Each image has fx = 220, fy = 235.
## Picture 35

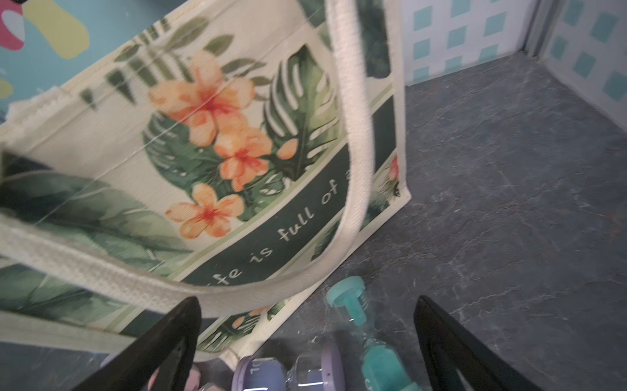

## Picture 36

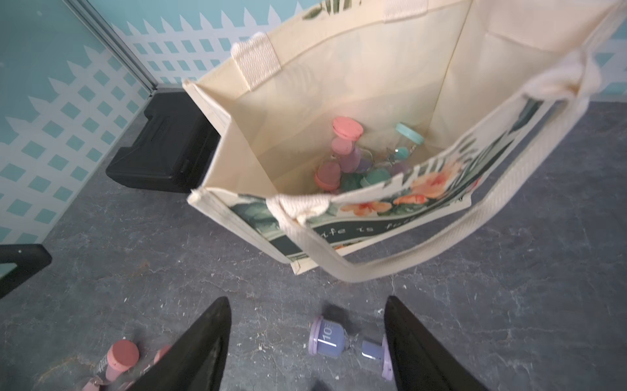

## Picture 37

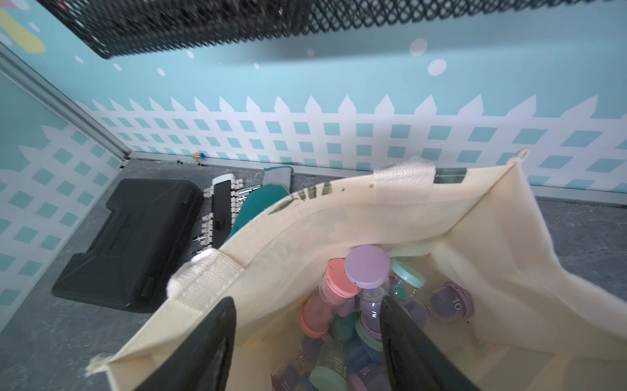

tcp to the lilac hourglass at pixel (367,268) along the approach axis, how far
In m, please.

0.098 meters

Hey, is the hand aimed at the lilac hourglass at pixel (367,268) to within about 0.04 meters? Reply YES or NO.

NO

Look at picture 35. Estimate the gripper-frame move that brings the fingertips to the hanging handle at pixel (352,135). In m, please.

0.027 meters to the right, 0.055 meters up and 0.079 meters forward

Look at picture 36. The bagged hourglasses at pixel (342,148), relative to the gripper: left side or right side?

Right

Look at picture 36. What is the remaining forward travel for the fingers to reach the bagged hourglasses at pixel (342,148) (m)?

0.244 meters

